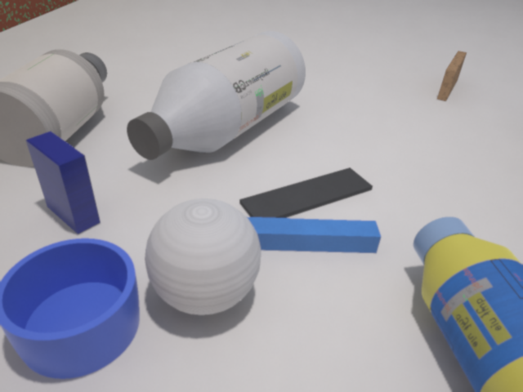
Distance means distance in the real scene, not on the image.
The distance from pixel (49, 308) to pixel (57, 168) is 74 millimeters.
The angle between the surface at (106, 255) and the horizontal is 89°.
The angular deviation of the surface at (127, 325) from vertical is 3°.
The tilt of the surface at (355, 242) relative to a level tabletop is 90°.
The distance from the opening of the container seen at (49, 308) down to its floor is 28 millimeters.
